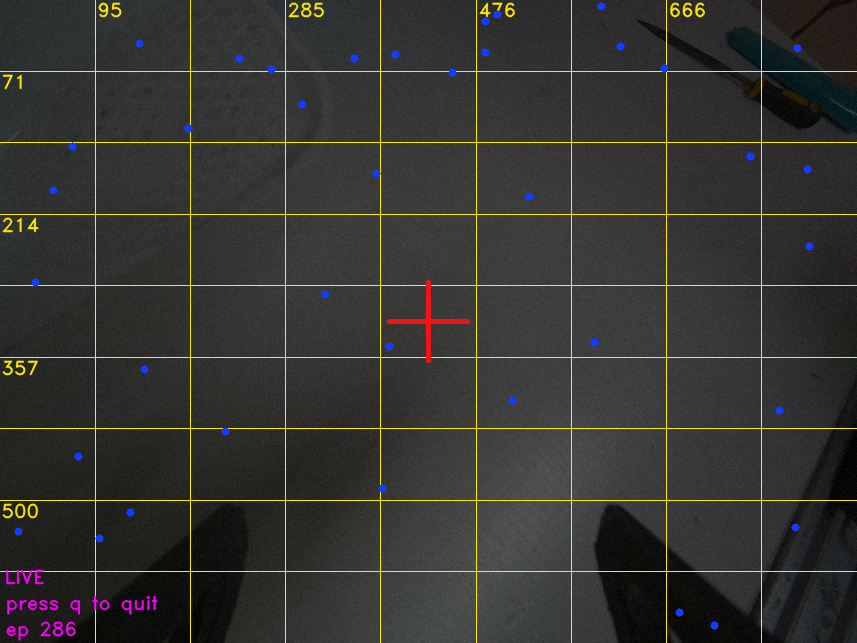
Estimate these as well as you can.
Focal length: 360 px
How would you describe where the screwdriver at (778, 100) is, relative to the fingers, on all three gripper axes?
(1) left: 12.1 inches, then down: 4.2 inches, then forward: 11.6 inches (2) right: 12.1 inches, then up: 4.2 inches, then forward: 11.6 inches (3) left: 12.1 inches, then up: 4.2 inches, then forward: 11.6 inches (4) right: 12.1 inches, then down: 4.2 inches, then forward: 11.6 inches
(2) right: 12.1 inches, then up: 4.2 inches, then forward: 11.6 inches

